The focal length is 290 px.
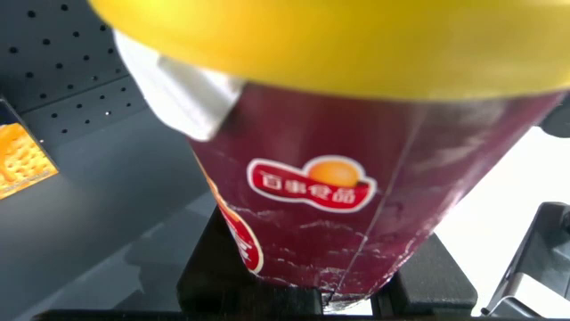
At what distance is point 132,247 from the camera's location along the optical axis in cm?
29.1

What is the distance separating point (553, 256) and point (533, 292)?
8.5 centimetres

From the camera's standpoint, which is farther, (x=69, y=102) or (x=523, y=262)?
(x=523, y=262)

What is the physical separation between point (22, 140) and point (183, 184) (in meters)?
0.15

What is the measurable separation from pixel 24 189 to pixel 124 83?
0.502ft

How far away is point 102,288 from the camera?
0.868 ft

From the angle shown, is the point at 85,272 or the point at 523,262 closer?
the point at 85,272

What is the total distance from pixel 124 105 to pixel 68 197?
128 millimetres

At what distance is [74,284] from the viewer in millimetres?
262

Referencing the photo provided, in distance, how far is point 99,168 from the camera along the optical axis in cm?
33.4

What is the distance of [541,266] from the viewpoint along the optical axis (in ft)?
1.44

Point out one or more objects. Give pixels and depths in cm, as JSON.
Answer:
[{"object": "shelf", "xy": [107, 223], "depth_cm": 29.9}]

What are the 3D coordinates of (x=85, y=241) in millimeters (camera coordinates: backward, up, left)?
(-285, -75, 194)

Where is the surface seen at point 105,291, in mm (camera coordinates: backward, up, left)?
(-264, -114, 161)

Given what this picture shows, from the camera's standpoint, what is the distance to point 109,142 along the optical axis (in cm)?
35.6

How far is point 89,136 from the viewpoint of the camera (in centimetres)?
35.4

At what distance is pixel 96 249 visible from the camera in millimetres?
283
